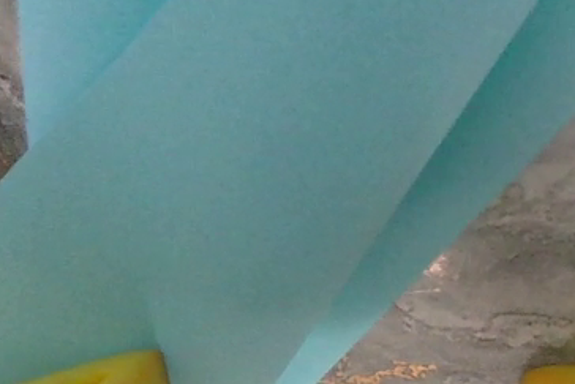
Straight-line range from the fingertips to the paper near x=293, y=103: 4.5 cm.
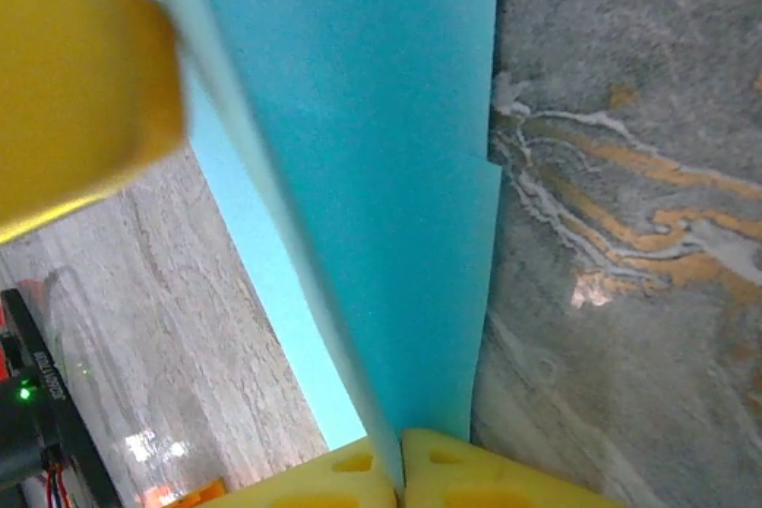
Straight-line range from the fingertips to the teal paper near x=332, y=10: 6.8 cm.
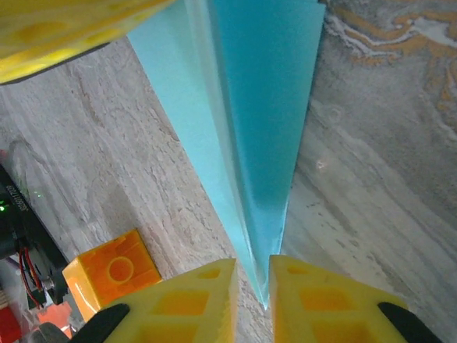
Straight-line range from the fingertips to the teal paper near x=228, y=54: 6.4 cm.
